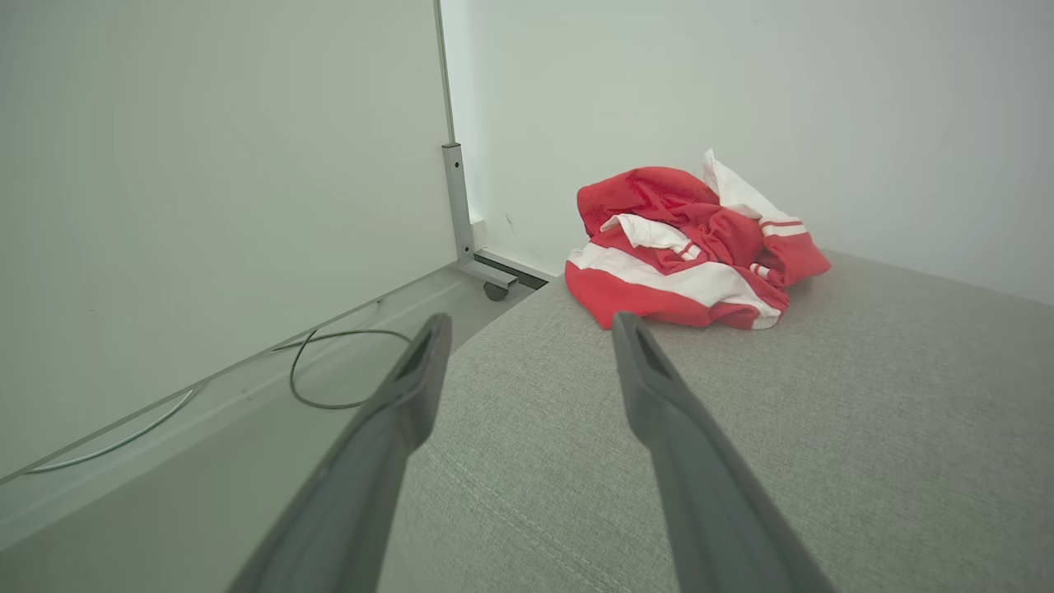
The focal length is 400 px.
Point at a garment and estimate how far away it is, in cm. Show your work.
Position in the image: (691, 263)
Endpoints: (588, 241), (813, 242)
Apparent size = √((813 - 588)² + (242 - 241)²) = 225 px
Actual size ≈ 21.5 cm
Depth = focal length × actual size / apparent size = 400 × 21.5 / 225 = 38.2 cm
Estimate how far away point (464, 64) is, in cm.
90.0
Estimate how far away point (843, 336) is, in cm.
32.1
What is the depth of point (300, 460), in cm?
66.8
